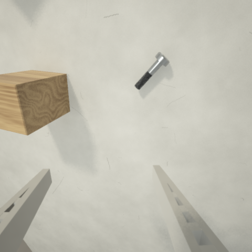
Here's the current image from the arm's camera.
Give me the depth of the bolt at <152, 70>. I need it in centimetres.
16.8 cm
Depth to the block at <22, 99>, please. I need it in centimetres.
15.2 cm
From where this photo was taken, how far away is the surface at <77, 142>, in centimetres?
25.3 cm
I'd like the distance from the camera to the surface at <132, 181>. I need it in centimetres.
25.3 cm
The surface at <181, 130> — depth, in centimetres?
19.8 cm
